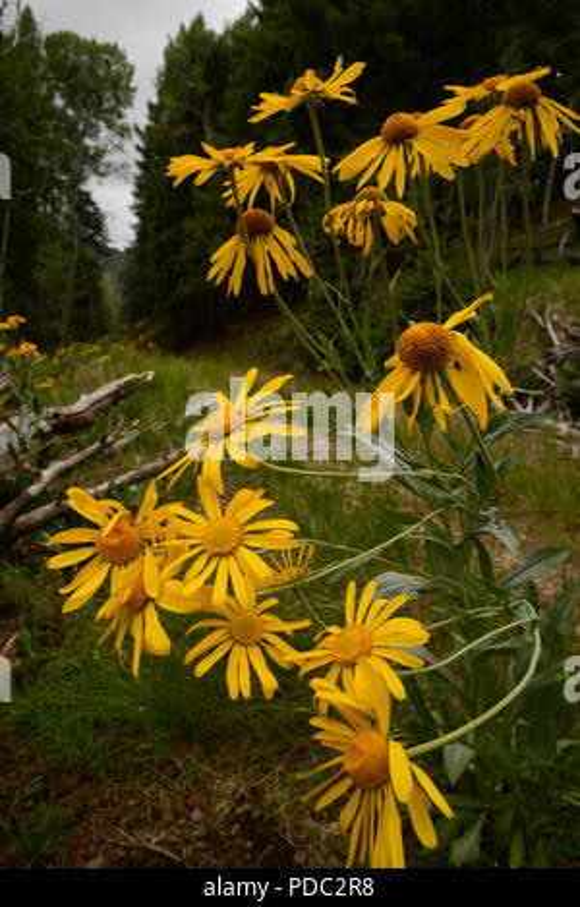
The z-distance from the camera to the flower center disc near 368,759 is 22.2 centimetres.
Point 87,760 has a depth from the camera of 41.1 centimetres.
Straight-line distance, the green stem near 526,221 to the flower center disc near 368,759: 26.0 centimetres.
In this image, the depth of the green stem near 526,221 is roughly 31.0 centimetres.
The photo places the sneezeweed flower near 372,780 at a depth of 22.3 centimetres.
The segment joining point 87,760 and the sneezeweed flower near 372,780 has a length of 26.4 centimetres.
Along the camera's viewing axis, point 261,724 is 40.7 centimetres out.
The camera is separated from point 229,751 by 40.7 centimetres.
